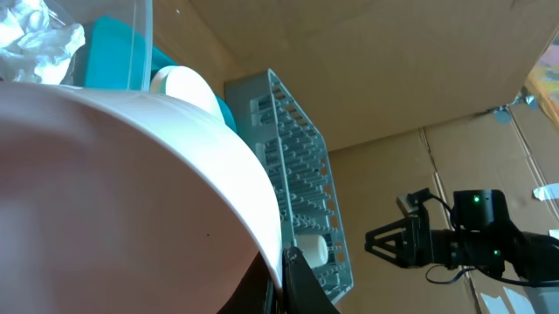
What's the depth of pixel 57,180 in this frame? Depth: 110 millimetres.
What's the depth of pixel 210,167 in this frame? Depth: 72 millimetres.
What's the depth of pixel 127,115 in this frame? Depth: 64 millimetres.
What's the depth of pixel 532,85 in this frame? Depth: 1007 millimetres.
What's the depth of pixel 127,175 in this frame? Depth: 118 millimetres.
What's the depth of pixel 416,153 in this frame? Depth: 1142 millimetres.
